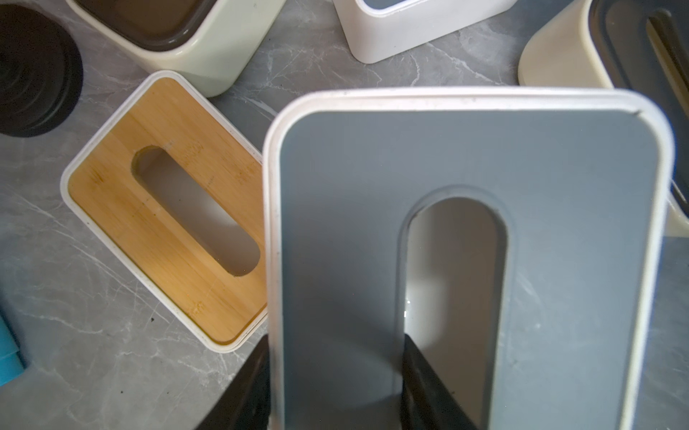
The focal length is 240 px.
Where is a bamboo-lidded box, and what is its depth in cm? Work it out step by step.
Location: (164, 208)
Endpoints: (133, 272), (256, 149)
Size in the image = √((256 − 133)² + (272 − 149)²) = 174 px
True size ≈ 12.6 cm
Distance = focal length × true size ÷ size in the image = 240 × 12.6 ÷ 174 = 17.4 cm
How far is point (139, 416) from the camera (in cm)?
23.4
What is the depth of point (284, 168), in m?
0.075
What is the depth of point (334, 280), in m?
0.079
